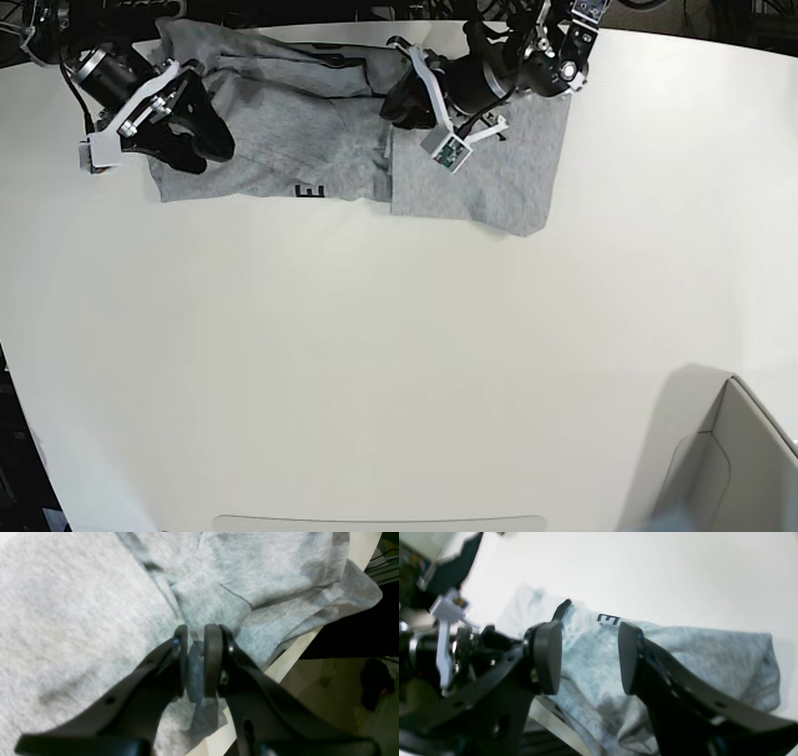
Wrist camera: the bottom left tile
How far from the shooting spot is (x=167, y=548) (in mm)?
143

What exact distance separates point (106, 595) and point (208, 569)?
0.277 ft

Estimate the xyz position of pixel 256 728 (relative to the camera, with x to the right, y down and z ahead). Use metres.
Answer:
(0.021, 0.033, 0.068)

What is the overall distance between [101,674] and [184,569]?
10.5cm

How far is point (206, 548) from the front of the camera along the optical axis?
0.15 meters

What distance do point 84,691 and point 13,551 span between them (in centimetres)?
10.8

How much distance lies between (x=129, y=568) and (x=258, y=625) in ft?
0.38

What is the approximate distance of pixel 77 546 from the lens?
125 millimetres

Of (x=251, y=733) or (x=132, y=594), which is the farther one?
(x=132, y=594)

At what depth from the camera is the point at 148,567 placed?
0.14 metres

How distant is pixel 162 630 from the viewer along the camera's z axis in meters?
0.13

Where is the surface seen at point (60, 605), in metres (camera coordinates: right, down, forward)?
(-0.101, -0.029, 0.118)

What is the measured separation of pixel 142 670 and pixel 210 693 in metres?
0.04

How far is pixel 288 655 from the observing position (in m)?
0.17

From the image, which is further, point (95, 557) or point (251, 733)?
point (95, 557)

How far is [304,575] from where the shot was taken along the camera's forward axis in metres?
0.16

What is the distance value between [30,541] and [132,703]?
0.476ft

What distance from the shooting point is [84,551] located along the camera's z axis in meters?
0.13

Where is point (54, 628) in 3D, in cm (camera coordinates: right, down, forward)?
(-10.2, -1.2, 11.5)

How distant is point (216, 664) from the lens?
0.09 metres
